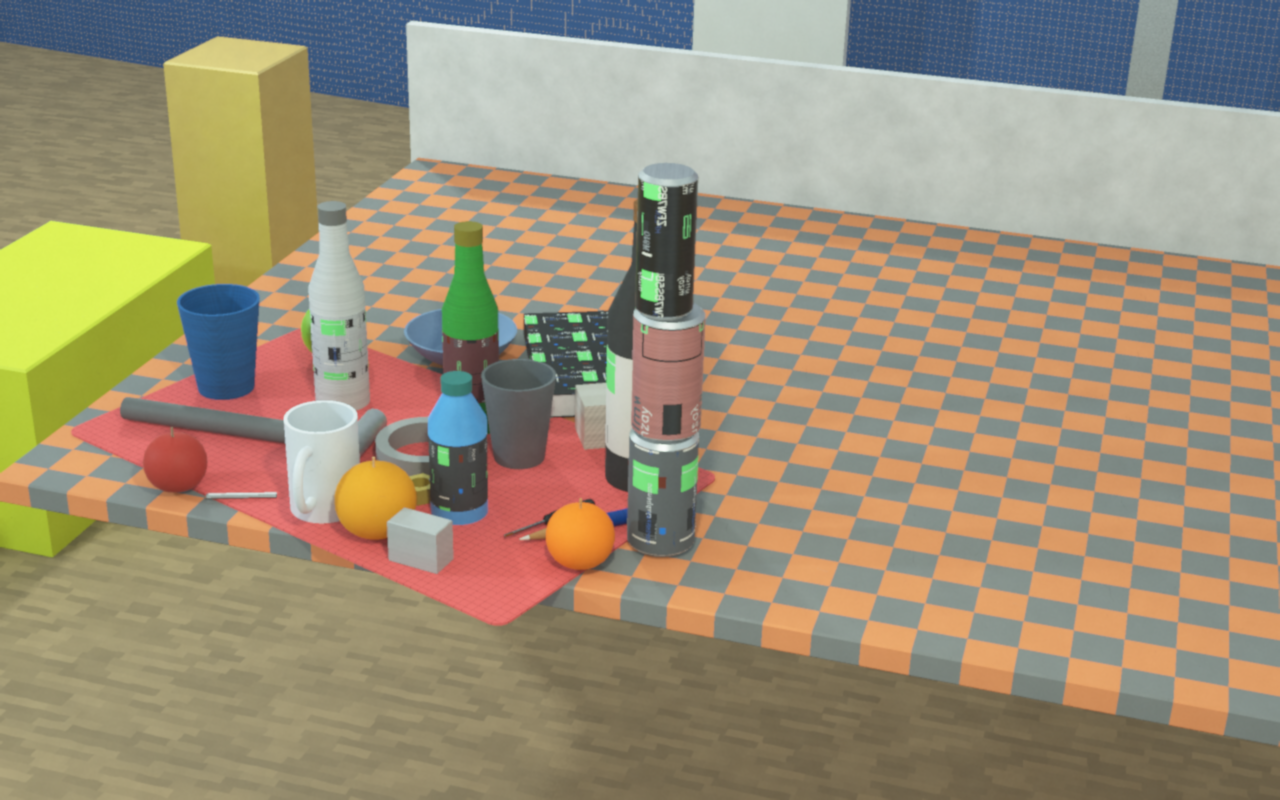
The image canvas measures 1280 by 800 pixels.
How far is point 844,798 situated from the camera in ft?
8.15

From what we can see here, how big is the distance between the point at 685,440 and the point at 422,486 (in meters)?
0.30

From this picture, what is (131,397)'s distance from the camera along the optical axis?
6.262 feet

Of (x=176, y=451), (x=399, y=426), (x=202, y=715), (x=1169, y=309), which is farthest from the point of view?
(x=202, y=715)

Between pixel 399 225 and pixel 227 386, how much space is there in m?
0.57

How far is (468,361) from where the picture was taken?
1857 millimetres

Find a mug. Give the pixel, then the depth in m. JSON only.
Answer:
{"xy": [319, 456], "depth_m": 1.695}

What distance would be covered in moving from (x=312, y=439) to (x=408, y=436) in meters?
0.20

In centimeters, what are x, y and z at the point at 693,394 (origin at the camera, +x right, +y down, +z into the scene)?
(4.9, -0.5, 162.0)

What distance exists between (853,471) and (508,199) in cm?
90.7

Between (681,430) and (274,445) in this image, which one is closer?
(681,430)

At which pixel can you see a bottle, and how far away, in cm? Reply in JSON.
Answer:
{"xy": [338, 315], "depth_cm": 188.9}

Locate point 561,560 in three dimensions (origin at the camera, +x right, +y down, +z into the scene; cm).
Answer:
(-7.3, 15.0, 164.2)

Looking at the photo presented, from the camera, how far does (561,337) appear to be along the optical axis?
2.07 meters

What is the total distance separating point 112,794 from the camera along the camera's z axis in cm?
245.3

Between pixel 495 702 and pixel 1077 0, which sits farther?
pixel 1077 0

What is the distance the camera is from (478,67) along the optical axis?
263.5 centimetres

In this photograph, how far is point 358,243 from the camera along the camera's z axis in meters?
2.40

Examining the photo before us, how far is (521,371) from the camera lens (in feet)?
6.08
